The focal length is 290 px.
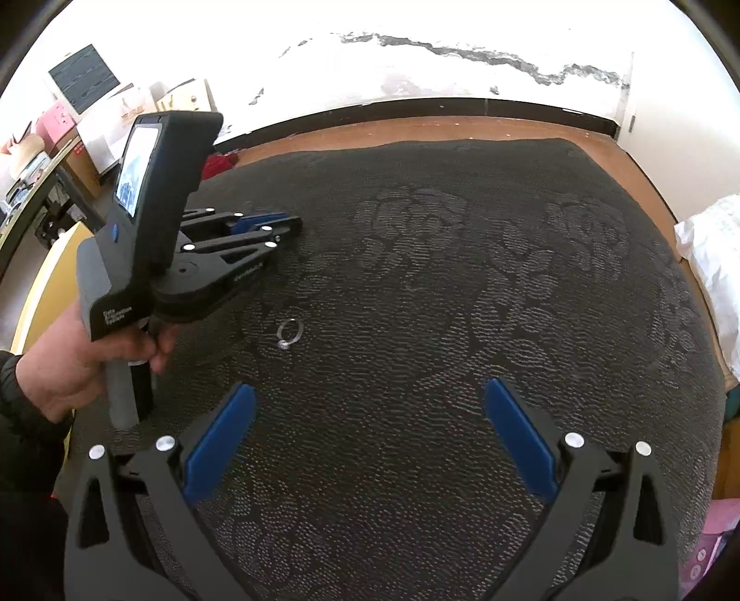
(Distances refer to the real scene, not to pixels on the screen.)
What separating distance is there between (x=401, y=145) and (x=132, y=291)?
0.292m

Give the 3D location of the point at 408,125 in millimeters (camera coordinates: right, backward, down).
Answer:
(180, -1167, -857)

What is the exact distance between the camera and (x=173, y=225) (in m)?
0.110

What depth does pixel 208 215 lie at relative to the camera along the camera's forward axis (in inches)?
7.70

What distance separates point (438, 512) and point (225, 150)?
1931 millimetres

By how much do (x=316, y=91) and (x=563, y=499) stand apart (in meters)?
1.577

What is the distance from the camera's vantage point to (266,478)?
0.457 ft

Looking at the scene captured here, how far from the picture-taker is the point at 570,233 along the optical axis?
183mm

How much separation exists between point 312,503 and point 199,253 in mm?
158

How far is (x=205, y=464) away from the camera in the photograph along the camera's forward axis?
0.212ft

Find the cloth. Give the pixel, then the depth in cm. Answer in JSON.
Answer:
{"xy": [463, 278], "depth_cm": 18.3}

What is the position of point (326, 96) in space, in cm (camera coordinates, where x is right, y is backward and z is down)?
(-22.5, -114.5, -104.1)

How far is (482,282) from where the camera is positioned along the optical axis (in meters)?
0.178

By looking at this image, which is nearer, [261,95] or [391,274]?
[391,274]

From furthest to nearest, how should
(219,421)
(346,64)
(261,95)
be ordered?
(261,95), (346,64), (219,421)

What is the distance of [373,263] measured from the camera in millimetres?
202

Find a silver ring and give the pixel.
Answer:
(289, 334)

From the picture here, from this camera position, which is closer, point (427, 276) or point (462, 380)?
point (462, 380)

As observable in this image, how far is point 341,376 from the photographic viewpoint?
0.542 ft
